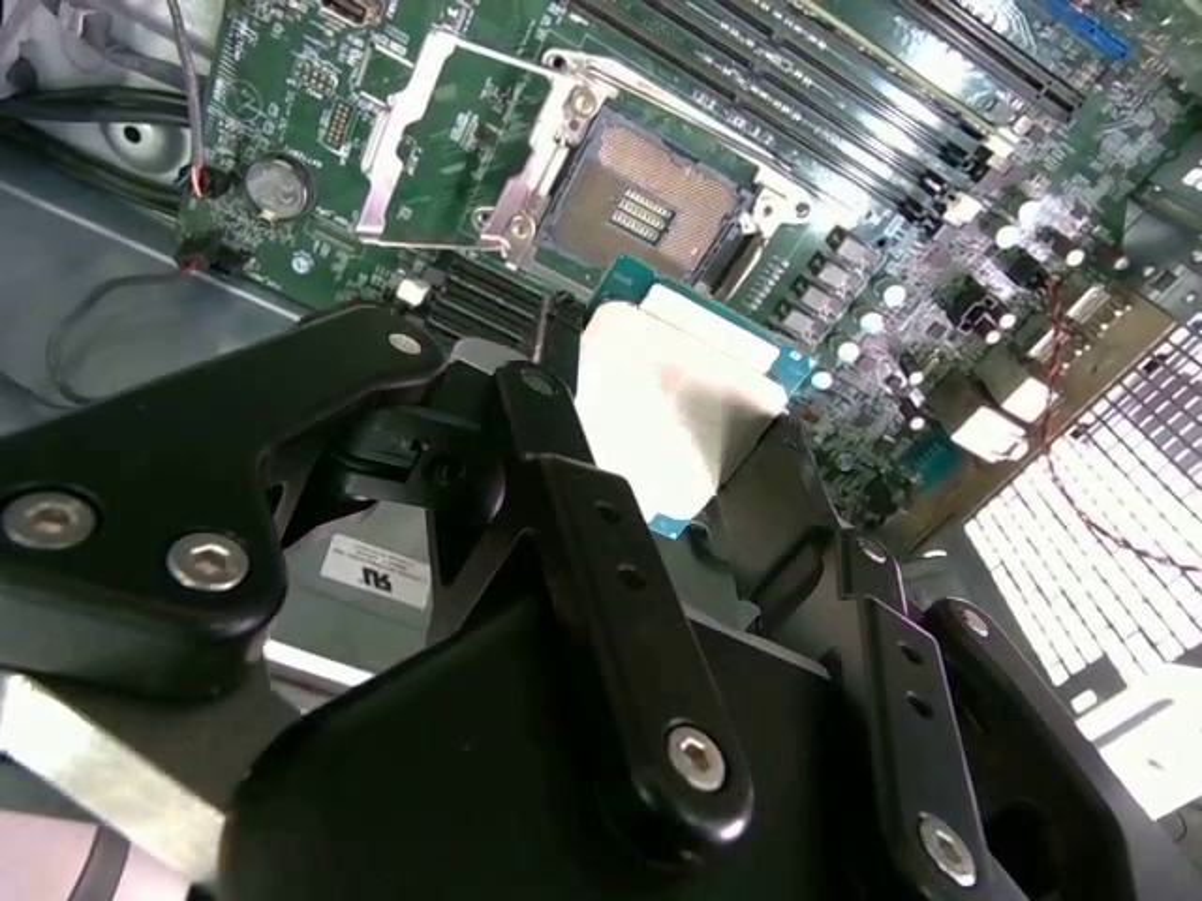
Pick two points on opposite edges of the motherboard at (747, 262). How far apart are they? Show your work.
True size: about 31.7 cm
Endpoints: (222, 262), (1129, 262)
Size in the image = 1129 - 222 = 907 px
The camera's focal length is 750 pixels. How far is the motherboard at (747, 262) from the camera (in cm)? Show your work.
Depth = focal length * true size / size in the image = 750 * 31.7 / 907 = 26.2 cm
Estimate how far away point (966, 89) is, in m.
0.23
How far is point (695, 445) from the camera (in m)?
0.15
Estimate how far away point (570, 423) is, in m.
0.11
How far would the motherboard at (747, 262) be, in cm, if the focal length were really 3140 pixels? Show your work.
Depth = focal length * true size / size in the image = 3140 * 31.7 / 907 = 109.7 cm
